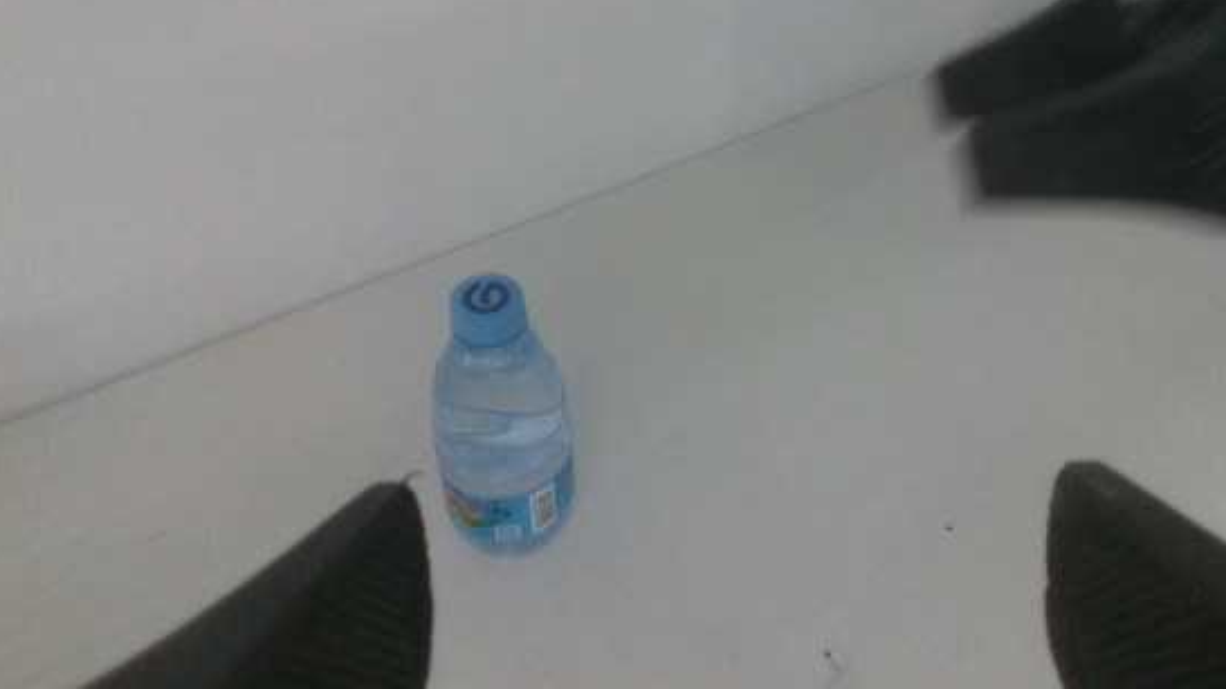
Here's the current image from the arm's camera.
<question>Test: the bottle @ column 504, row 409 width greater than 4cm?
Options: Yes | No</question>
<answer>Yes</answer>
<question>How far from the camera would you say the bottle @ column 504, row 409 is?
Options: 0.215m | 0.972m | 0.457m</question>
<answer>0.457m</answer>
